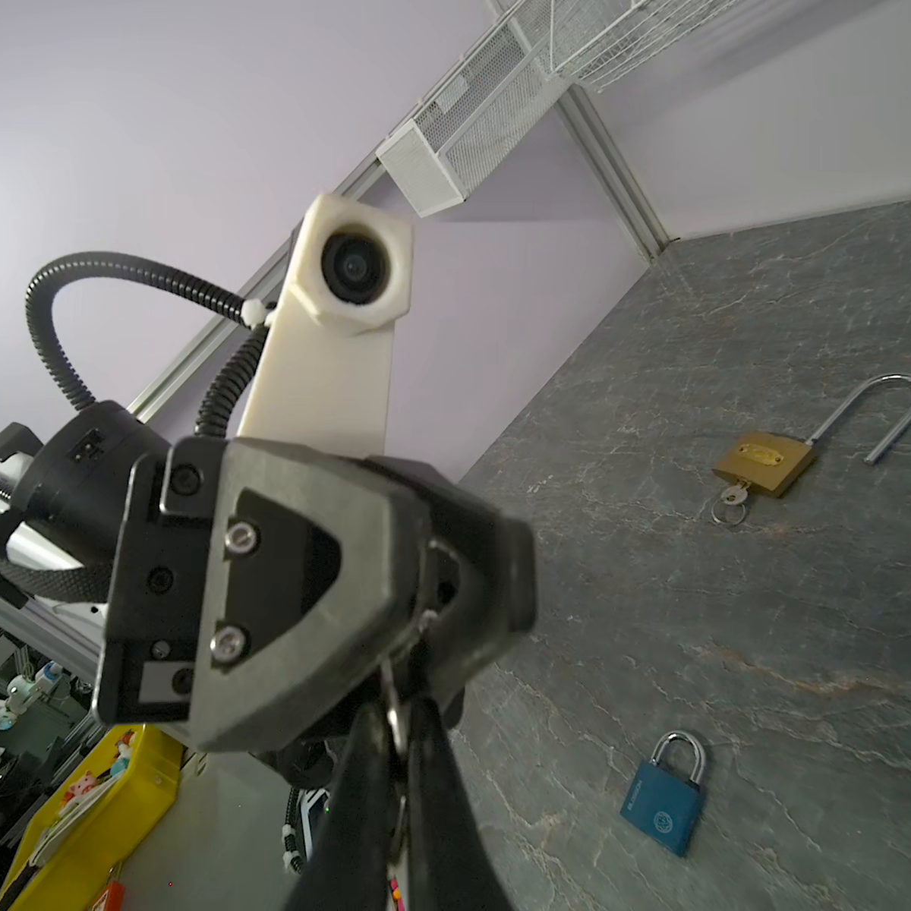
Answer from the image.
> The length of the blue padlock is what? Give it in inches.
2.5 inches
> Depth to the yellow bin, please. Give it in inches.
27.4 inches
